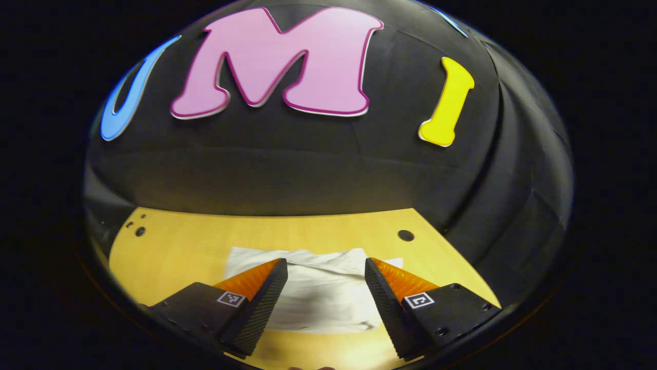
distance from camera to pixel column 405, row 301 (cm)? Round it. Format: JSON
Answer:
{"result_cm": 6}
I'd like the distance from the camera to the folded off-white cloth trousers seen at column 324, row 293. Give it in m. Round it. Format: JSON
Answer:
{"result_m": 0.24}
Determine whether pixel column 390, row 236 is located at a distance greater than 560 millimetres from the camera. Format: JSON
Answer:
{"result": false}
